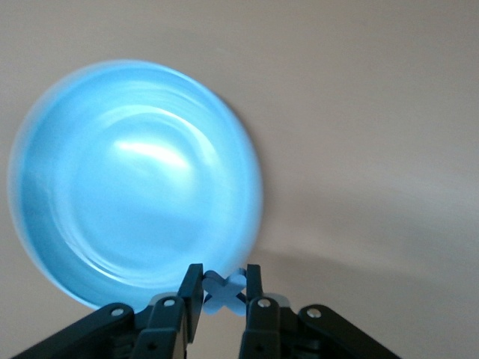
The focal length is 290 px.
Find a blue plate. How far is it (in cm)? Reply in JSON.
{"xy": [135, 179], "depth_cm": 24.0}
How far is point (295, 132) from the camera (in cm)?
23.0
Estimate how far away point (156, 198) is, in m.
0.24
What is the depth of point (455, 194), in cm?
21.9
